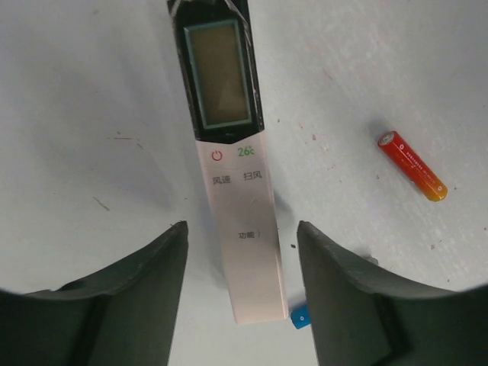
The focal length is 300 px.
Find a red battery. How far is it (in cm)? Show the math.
Pixel: (392, 144)
Edge pixels: (383, 134), (442, 199)
Size in the image = √((442 − 383)² + (199 − 134)²) = 88 px
True size ≈ 4.4 cm
Depth = focal length × true size ÷ size in the image = 300 × 4.4 ÷ 88 = 15.0 cm
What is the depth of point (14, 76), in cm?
13.2
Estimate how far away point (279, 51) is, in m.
0.130
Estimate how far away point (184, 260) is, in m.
0.140
